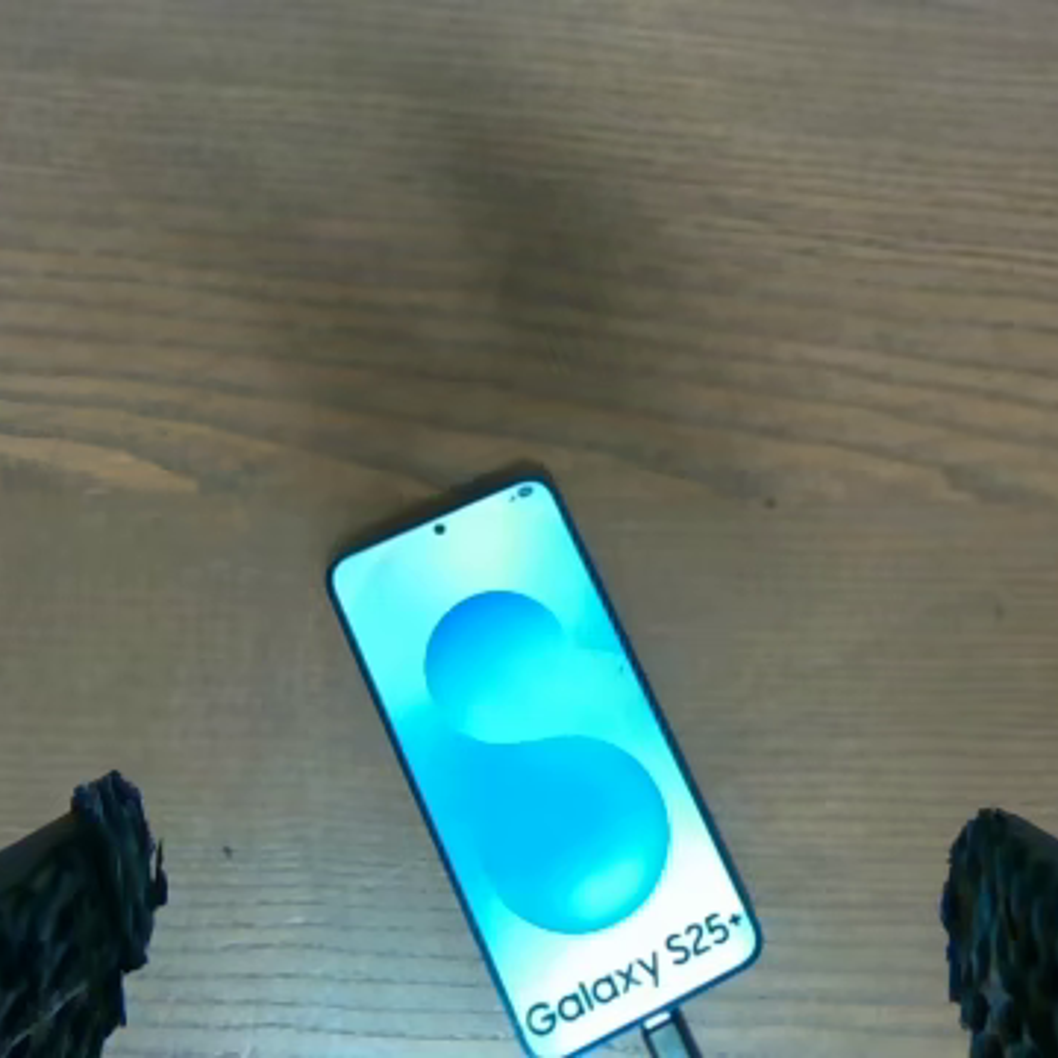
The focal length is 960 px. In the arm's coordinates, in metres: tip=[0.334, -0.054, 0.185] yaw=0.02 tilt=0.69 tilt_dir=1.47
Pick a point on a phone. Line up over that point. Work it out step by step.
Phone: at (592, 871)
Spot straight below the gripper: (476, 793)
Gap right in the picture ≈ 0.034 m
Gap up in the picture ≈ -0.022 m
Picture right, in the arm's axes = (cos(yaw), sin(yaw)) = (cos(0.02), sin(0.02)) = (1.000, 0.020)
Picture up, in the arm's axes = (-sin(yaw), cos(yaw)) = (-0.020, 1.000)
Move = gap right × picture right + gap up × picture up = 0.034 × (1.000, 0.020) + (-0.022) × (-0.020, 1.000) = (0.034, -0.021) m
Goal = tip + move = (0.334, -0.054) + (0.034, -0.021) = (0.368, -0.075) m
Length of the move = √(0.034² + (-0.021)²) = 0.040 m
Lined up to begin with (within 0.02 m)? 0.040 ≥ 0.02, so no
